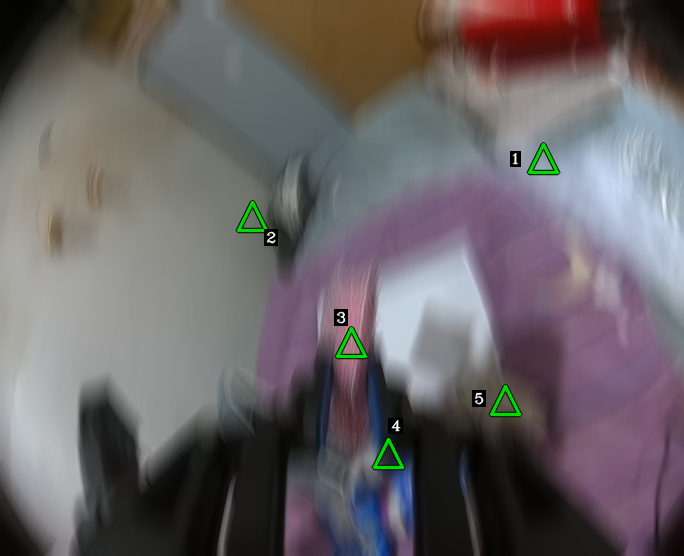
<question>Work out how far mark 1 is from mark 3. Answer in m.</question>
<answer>The direct distance between mark 1 and mark 3 works out to 0.511 m.</answer>
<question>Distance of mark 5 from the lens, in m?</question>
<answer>Mark 5 is at a depth of 0.197 m.</answer>
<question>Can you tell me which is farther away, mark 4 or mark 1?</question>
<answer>Between mark 4 and mark 1, the more distant from the lens is mark 1.</answer>
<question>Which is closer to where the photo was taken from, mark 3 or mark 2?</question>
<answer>Comparing how far mark 3 and mark 2 are from the camera, the nearer is mark 3.</answer>
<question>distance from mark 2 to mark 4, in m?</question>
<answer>Mark 2 and mark 4 sit about 0.953 m from each other.</answer>
